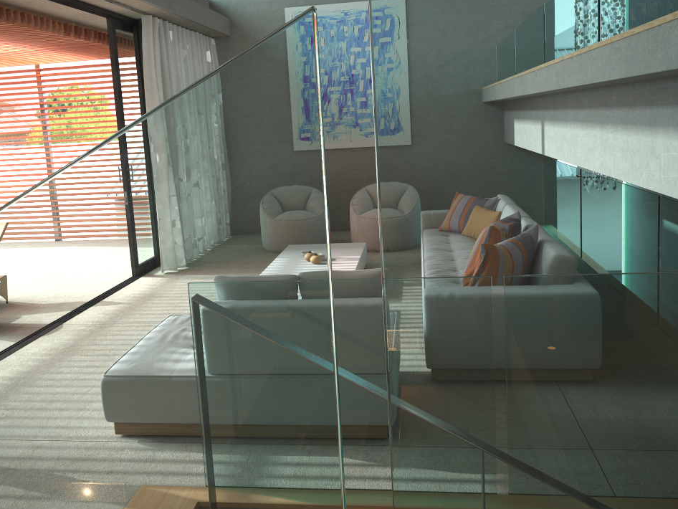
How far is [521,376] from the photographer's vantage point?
1.81 ft

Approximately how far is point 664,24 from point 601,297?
0.22 meters

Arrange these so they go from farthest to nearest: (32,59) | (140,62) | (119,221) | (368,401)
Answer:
(32,59), (140,62), (368,401), (119,221)

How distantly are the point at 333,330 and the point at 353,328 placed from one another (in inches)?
88.8

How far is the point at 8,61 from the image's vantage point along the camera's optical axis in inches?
350

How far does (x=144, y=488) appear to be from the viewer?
0.62m

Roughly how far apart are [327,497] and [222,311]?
0.65 ft

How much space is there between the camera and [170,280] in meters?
0.57

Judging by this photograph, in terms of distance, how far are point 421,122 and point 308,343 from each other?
0.71 ft

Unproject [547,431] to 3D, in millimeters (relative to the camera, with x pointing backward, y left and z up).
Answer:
(-559, -178, -151)

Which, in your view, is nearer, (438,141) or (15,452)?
(438,141)

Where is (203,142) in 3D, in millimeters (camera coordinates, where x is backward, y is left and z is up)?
(-541, 117, 97)

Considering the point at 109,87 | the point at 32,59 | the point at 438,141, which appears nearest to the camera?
the point at 438,141

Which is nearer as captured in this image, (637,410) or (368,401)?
(637,410)

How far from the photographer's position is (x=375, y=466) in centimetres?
293

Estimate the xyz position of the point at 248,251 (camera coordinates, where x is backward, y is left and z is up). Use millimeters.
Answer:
(-557, 80, 3)

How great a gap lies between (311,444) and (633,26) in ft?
1.45

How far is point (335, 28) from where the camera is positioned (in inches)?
346

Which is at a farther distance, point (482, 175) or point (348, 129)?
point (348, 129)

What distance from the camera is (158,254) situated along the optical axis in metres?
0.57

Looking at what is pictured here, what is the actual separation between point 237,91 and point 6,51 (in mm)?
8744

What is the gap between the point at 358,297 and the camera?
2.77 m

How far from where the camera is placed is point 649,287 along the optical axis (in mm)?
523
